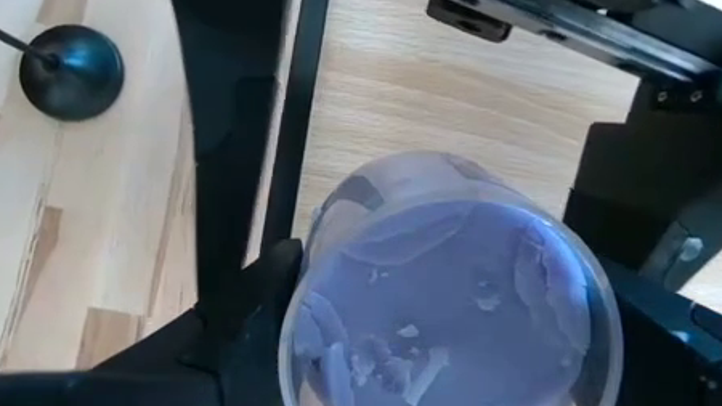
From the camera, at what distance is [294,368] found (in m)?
0.08

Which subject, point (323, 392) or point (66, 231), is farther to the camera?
point (66, 231)

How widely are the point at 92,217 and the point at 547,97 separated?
12.27 inches

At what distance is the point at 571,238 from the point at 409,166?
3.5 centimetres

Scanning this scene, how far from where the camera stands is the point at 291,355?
0.08m

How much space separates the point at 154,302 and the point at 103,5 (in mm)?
216

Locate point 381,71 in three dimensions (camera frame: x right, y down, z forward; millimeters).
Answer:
(10, -61, 238)

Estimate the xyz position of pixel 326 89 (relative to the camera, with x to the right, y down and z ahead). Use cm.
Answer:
(-1.5, -5.2, 23.6)

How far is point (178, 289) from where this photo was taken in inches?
14.73

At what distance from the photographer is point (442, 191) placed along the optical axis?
79 millimetres

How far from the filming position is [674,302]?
7.4cm

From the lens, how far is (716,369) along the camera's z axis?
5.7cm

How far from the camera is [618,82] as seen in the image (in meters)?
0.24

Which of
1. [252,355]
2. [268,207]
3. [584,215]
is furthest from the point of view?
[268,207]

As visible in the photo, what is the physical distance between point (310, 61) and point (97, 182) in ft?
0.79

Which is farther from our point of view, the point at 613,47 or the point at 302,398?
the point at 613,47

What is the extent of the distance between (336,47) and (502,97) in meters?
0.08

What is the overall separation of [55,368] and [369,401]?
1.192ft

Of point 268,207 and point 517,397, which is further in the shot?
point 268,207

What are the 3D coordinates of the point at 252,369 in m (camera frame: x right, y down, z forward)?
(-0.014, 0.022, 0.071)

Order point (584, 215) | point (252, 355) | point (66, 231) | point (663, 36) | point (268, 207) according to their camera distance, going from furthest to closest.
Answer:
point (66, 231) → point (268, 207) → point (584, 215) → point (663, 36) → point (252, 355)

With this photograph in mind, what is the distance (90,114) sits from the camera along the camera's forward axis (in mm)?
369

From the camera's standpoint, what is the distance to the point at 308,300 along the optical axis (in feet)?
0.26
